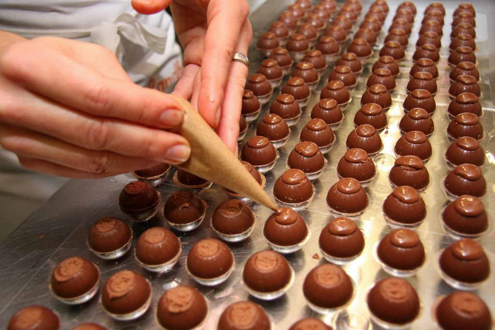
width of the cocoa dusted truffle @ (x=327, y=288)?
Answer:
About 2.7 cm.
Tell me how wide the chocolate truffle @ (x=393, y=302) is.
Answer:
The chocolate truffle @ (x=393, y=302): about 2.7 cm.
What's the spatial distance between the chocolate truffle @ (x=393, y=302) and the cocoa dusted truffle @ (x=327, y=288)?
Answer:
I'd say 3.3 cm.
